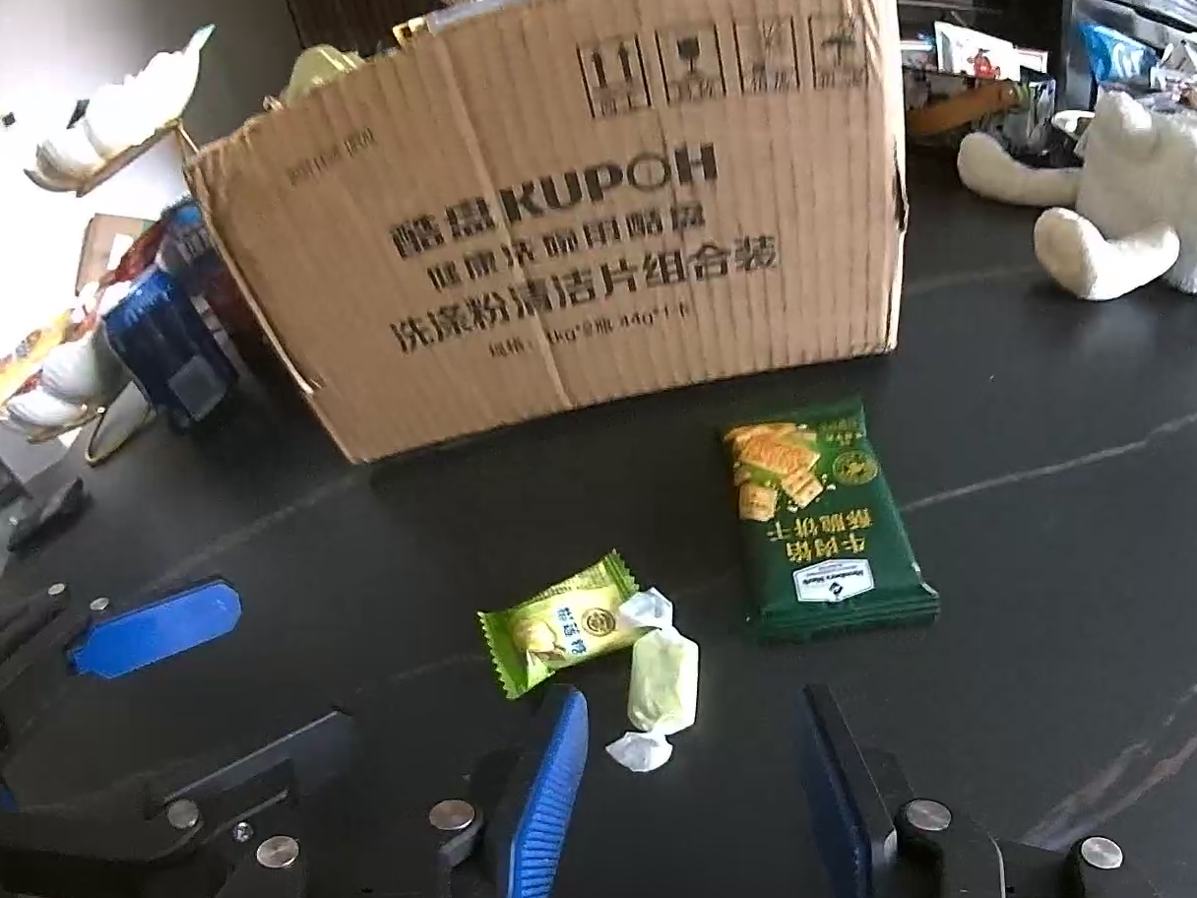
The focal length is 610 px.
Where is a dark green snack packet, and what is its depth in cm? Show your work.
Location: (829, 557)
Edge pixels: (742, 533), (897, 509)
Apparent size = √((897 - 742)² + (533 - 509)²) = 157 px
Physical size ≈ 4.6 cm
Distance from the camera = focal length · physical size / apparent size = 610 · 4.6 / 157 = 17.9 cm
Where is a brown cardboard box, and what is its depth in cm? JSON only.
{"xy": [638, 184], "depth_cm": 15.9}
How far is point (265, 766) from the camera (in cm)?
9.4
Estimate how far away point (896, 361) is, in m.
0.225
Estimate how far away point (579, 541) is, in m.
0.196
